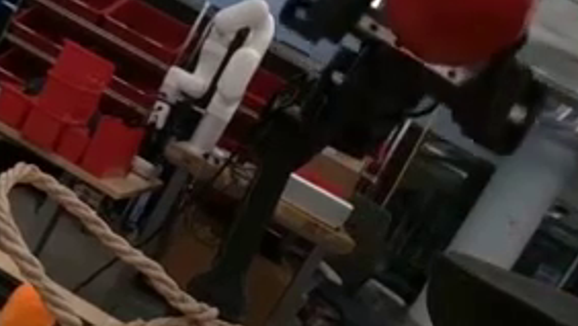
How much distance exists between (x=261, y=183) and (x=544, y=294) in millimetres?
719

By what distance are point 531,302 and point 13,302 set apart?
77.1 centimetres

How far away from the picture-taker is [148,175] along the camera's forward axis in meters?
2.767

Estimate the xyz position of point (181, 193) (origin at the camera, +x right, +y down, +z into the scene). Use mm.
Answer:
(-454, 128, 2735)

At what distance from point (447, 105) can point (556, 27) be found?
4591 mm

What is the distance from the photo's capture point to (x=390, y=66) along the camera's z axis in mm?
502

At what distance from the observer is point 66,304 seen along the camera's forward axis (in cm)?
34.6

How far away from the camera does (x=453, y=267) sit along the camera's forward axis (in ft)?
0.354

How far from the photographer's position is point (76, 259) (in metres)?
3.340

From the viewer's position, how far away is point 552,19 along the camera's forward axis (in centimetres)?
472.9

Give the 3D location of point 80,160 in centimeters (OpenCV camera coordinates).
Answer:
(-74.9, -0.8, 229.8)

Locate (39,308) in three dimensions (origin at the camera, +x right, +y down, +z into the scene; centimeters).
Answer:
(-29.7, 17.5, 75.2)

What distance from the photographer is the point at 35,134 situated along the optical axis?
2255 millimetres

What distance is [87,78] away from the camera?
7.564 feet

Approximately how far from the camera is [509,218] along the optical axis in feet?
17.636
